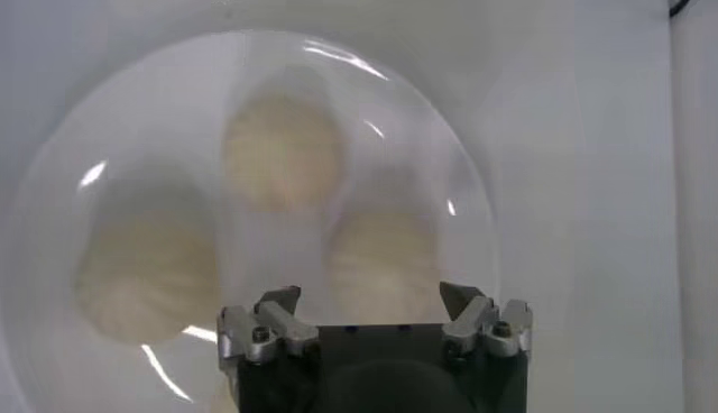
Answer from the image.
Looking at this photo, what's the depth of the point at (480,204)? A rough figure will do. Approximately 28 cm.
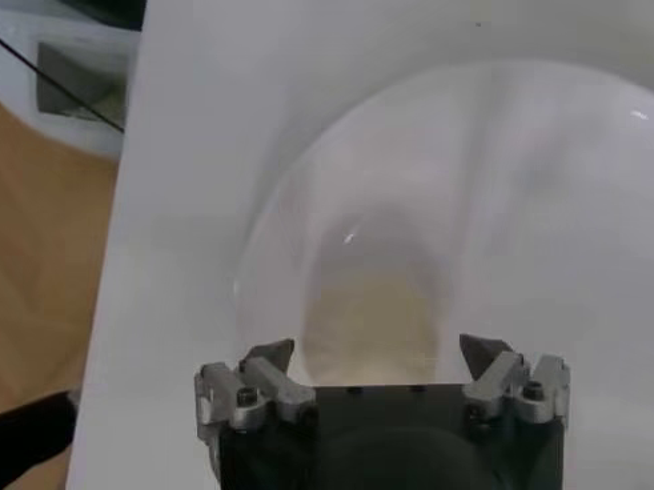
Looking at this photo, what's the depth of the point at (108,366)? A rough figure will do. Approximately 29 cm.
